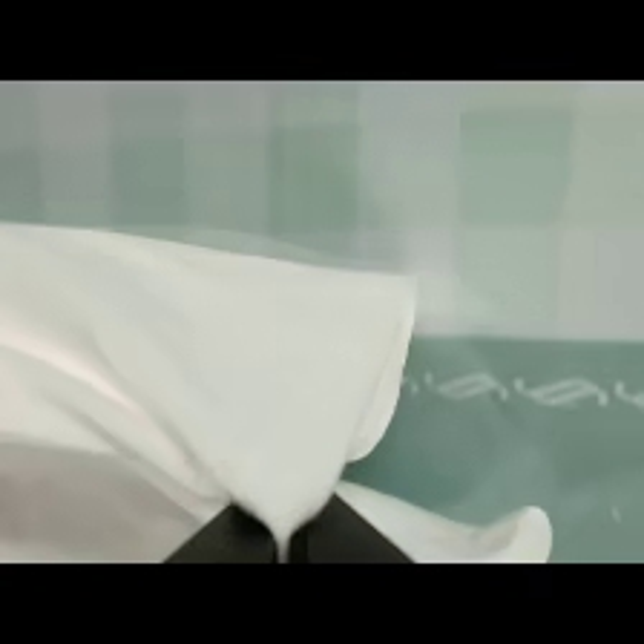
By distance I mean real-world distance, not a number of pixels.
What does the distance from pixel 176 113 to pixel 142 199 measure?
4.5 centimetres

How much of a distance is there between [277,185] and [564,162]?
0.121 m

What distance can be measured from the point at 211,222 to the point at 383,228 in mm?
84

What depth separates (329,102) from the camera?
11.35 inches

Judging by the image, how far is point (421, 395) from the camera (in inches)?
11.49

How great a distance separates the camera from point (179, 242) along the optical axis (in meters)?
0.325

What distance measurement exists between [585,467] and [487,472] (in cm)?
3.9

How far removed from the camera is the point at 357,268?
295 mm

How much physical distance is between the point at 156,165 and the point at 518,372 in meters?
0.195

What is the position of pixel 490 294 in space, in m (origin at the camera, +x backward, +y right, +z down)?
(-0.275, 0.088, -0.026)

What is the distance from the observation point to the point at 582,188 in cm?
25.7

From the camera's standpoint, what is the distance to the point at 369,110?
283 millimetres

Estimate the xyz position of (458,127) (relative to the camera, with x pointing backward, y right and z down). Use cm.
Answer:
(-27.1, 7.3, -9.4)

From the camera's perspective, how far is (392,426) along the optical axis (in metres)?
0.298

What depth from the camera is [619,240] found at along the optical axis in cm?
25.5

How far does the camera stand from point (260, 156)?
0.303 metres

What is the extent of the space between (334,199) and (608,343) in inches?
5.03

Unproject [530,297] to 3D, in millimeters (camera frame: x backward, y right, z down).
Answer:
(-269, 102, -25)
